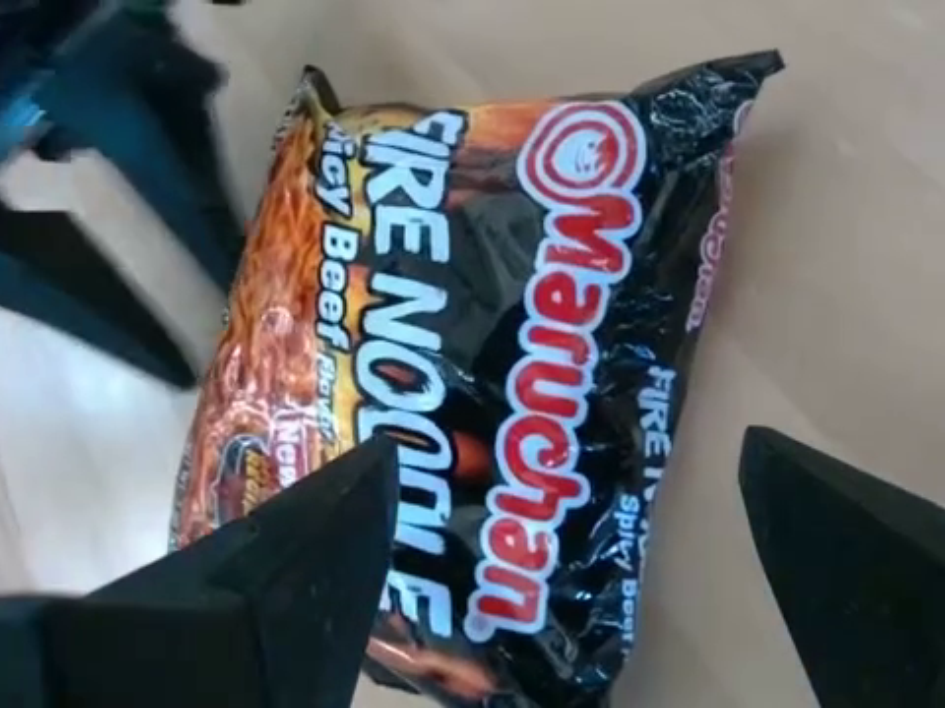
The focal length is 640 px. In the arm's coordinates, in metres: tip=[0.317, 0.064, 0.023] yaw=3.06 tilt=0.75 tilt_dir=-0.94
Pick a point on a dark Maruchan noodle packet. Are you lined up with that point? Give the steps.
Dark Maruchan noodle packet: at (483, 248)
Where the gripper would land, going straight down: (573, 462)
Offset right in the picture ≈ -0.013 m
Offset up in the picture ≈ 0.038 m
Picture right, in the arm's axes = (cos(yaw), sin(yaw)) = (cos(3.06), sin(3.06)) = (-0.997, 0.082)
Picture up, in the arm's axes = (-sin(yaw), cos(yaw)) = (-0.082, -0.997)
Move = offset right × picture right + offset up × picture up = -0.013 × (-0.997, 0.082) + 0.038 × (-0.082, -0.997) = (0.010, -0.039) m
Target = tip + move = (0.317, 0.064) + (0.010, -0.039) = (0.327, 0.025) m
Length of the move = √(0.010² + (-0.039)²) = 0.040 m
Lined up (within 0.02 m)? 0.040 ≥ 0.02, so no
